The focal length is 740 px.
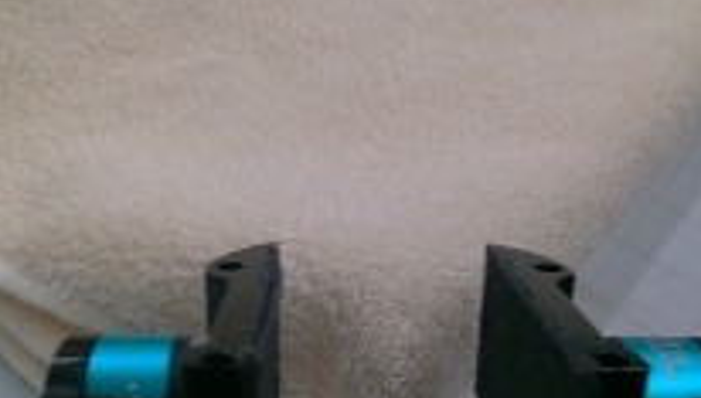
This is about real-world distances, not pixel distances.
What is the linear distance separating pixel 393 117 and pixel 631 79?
6.3 cm

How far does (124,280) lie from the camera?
12.1cm

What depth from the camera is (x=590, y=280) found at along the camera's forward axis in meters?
0.176

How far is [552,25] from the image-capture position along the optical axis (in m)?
0.206

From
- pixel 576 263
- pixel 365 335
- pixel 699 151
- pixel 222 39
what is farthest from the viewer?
pixel 699 151

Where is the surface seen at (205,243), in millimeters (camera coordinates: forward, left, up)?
(128, 25, -8)

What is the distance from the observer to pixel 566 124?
17.9cm

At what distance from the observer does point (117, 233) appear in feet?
0.422

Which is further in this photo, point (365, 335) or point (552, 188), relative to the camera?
point (552, 188)

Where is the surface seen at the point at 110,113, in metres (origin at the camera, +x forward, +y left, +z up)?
(0.165, 0.054, 0.019)

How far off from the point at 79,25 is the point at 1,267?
0.225 ft

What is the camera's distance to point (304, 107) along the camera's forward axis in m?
0.175

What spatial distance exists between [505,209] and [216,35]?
8.5cm

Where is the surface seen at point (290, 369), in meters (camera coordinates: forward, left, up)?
(0.118, 0.010, -0.028)

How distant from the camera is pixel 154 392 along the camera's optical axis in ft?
0.248

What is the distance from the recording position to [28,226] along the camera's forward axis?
0.459 ft

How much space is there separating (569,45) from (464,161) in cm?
5.6

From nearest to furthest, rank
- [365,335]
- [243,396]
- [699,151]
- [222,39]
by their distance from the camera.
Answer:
1. [243,396]
2. [365,335]
3. [222,39]
4. [699,151]

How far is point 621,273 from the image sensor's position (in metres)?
0.178

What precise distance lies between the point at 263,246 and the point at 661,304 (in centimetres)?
11.2

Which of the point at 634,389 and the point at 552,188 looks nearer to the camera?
the point at 634,389

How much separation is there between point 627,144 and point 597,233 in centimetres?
2.5
